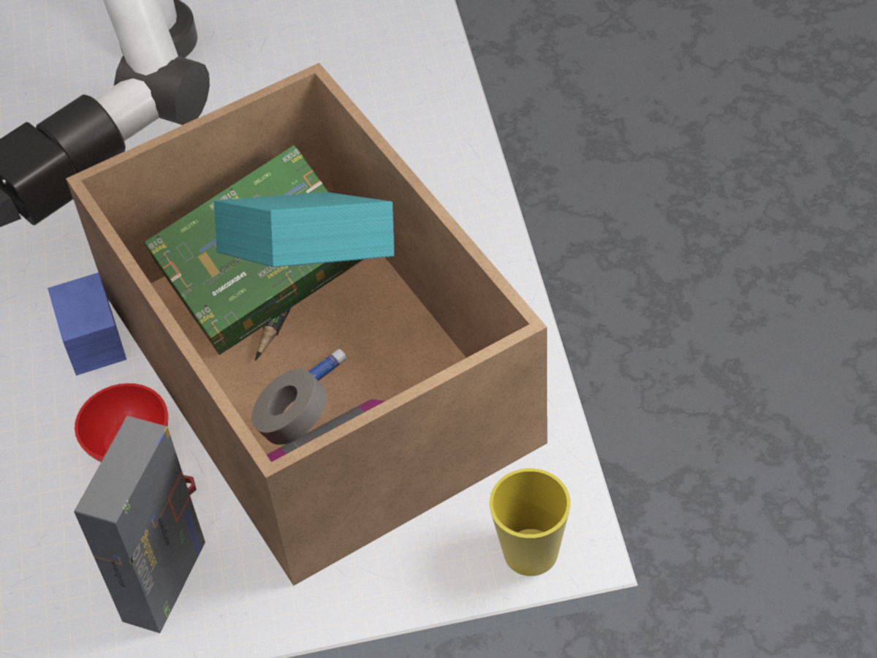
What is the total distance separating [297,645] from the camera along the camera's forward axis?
53.21 inches

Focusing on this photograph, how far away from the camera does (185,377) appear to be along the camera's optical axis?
1380mm

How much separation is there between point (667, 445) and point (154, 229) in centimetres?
101.1

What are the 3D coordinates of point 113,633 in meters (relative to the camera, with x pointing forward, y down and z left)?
(1.368, 0.255, 0.272)

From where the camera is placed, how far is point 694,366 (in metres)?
2.406

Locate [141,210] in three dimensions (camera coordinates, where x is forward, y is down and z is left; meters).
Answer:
(1.522, -0.110, 0.277)

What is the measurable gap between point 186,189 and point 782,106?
145.7 centimetres

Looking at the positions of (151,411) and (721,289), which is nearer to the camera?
(151,411)

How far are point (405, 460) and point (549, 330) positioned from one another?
10.07 inches

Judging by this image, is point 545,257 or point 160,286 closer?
point 160,286

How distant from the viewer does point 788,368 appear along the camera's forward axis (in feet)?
7.855

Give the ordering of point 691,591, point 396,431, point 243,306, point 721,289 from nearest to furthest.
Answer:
point 396,431, point 243,306, point 691,591, point 721,289

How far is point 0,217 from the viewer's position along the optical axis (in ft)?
5.049

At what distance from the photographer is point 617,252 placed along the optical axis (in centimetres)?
254.8

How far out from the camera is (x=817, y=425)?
7.648 ft

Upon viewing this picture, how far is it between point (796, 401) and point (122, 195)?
3.943ft

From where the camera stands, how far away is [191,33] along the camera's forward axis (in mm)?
1784
